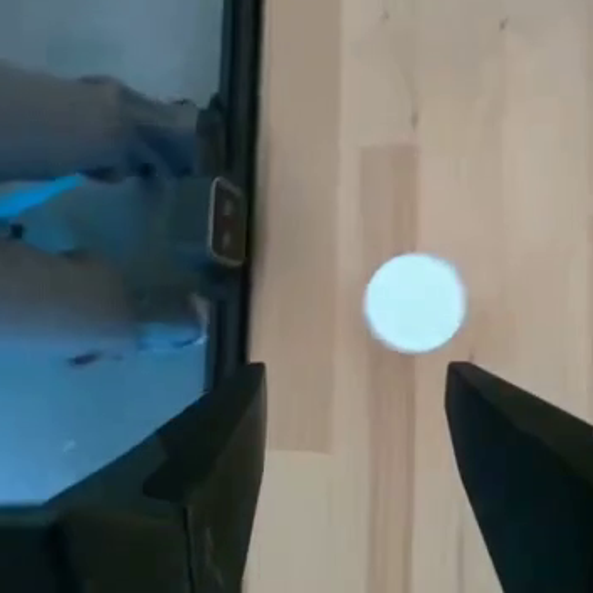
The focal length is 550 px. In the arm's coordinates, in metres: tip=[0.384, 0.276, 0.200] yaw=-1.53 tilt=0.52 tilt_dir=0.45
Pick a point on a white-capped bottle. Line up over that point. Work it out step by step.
White-capped bottle: pixel (415, 303)
Going straight down, the gripper lands at: (414, 362)
Offset right in the image ≈ 0.004 m
Offset up in the image ≈ 0.028 m
Image right, in the arm's axes = (cos(yaw), sin(yaw)) = (cos(-1.53), sin(-1.53)) = (0.041, -0.999)
Image up, in the arm's axes = (-sin(yaw), cos(yaw)) = (0.999, 0.041)
Move = offset right · image right + offset up · image up = 0.004 · (0.041, -0.999) + 0.028 · (0.999, 0.041) = (0.028, -0.003) m
Goal = tip + move = (0.384, 0.276) + (0.028, -0.003) = (0.412, 0.273) m
Distance to move = √(0.028² + (-0.003)²) = 0.028 m
Lined up before moving (within 0.02 m)? 0.028 ≥ 0.02, so no
